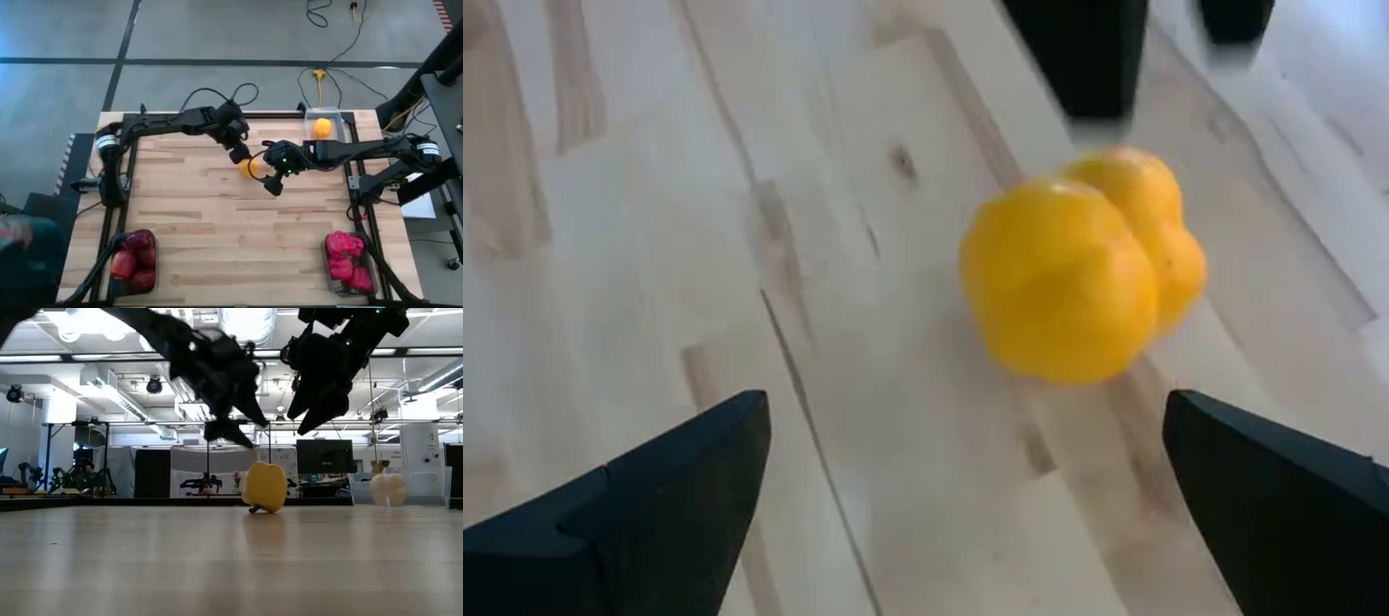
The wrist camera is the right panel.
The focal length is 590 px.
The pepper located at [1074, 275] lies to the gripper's right.
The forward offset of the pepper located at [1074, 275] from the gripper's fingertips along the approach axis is 0.073 m.
